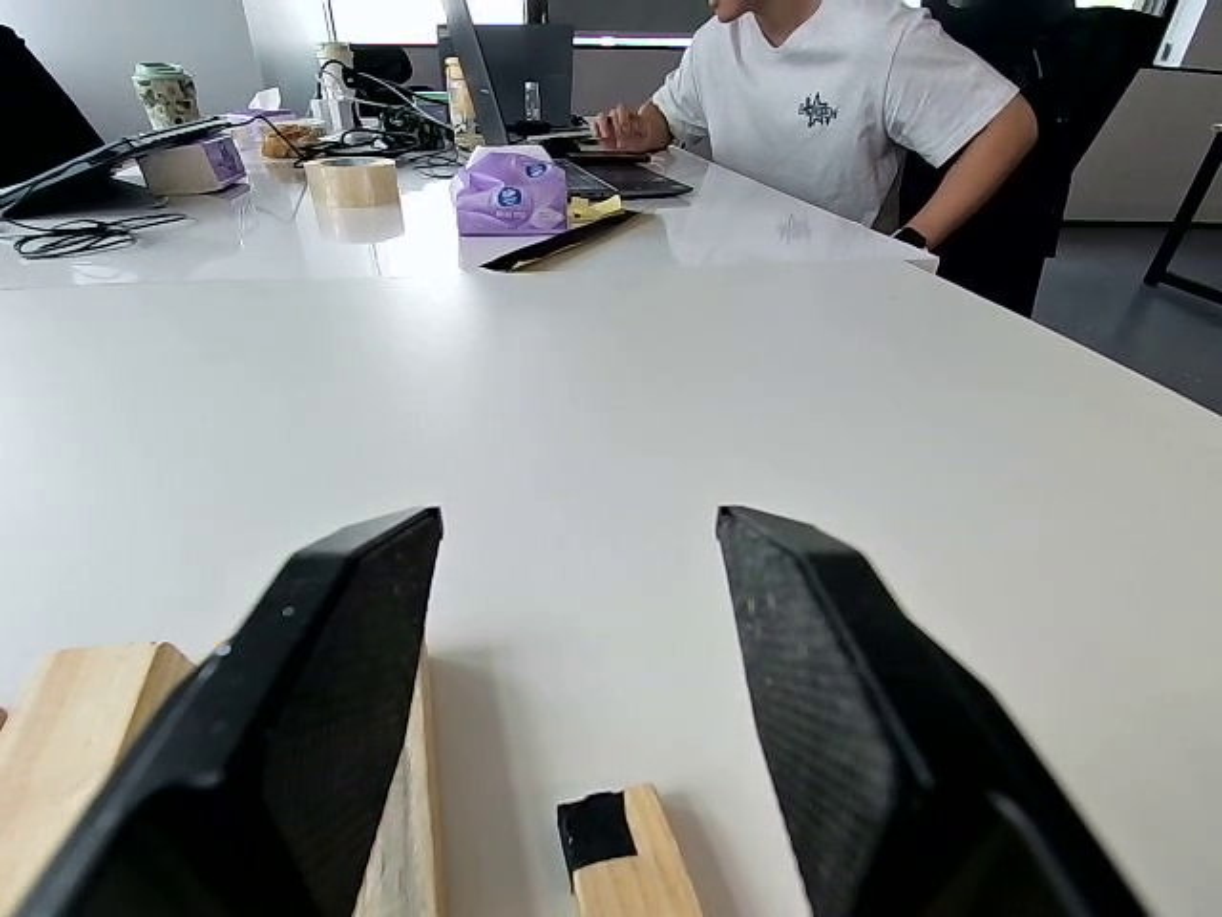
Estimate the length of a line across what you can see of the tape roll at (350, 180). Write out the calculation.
Actual span ~ 10.2 cm
Edges: (310, 184), (396, 180)
Span in pixels = sqrt((396 - 310)**2 + (184 - 180)**2) = 86 px
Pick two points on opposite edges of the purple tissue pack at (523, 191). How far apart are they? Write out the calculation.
Actual span ~ 11.5 cm
Edges: (451, 191), (566, 191)
Span in pixels = 566 - 451 = 115 px
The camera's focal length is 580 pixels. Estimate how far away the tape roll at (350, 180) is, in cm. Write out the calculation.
Distance = focal length * actual span / span in pixels = 580 * 10.2 / 86 = 68.8 cm
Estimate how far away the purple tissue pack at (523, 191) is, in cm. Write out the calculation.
Distance = focal length * actual span / span in pixels = 580 * 11.5 / 115 = 58.0 cm
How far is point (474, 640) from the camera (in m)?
0.183
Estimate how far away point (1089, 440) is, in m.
0.277
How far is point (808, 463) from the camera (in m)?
0.263
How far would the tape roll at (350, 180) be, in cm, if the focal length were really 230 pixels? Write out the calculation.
Distance = focal length * actual span / span in pixels = 230 * 10.2 / 86 = 27.3 cm
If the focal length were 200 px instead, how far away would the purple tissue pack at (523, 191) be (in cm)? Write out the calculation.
Distance = focal length * actual span / span in pixels = 200 * 11.5 / 115 = 20.0 cm
